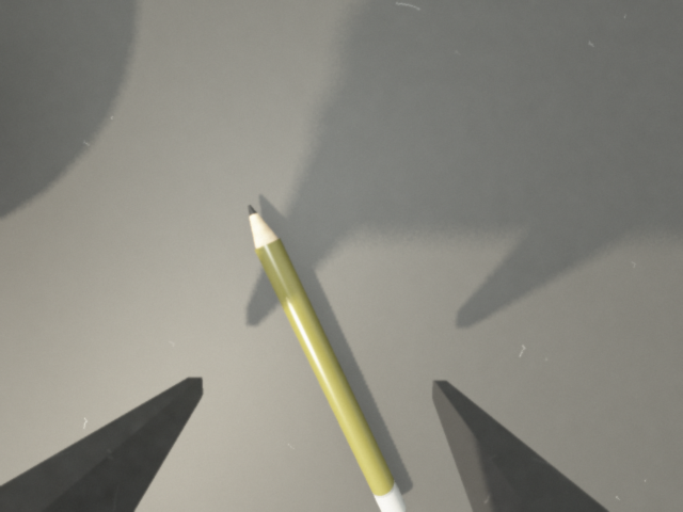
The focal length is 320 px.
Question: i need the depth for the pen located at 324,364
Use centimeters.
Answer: 10.5 centimeters

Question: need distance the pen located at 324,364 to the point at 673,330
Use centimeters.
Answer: 12.1 centimeters

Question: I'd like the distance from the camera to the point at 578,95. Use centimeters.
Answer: 10.0 centimeters

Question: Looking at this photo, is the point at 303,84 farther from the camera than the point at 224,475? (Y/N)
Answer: N

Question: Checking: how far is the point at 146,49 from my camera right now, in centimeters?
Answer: 9.9 centimeters

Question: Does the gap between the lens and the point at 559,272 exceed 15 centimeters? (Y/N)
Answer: N

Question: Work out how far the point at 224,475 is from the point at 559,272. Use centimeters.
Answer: 14.2 centimeters

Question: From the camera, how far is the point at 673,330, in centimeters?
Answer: 11.1 centimeters

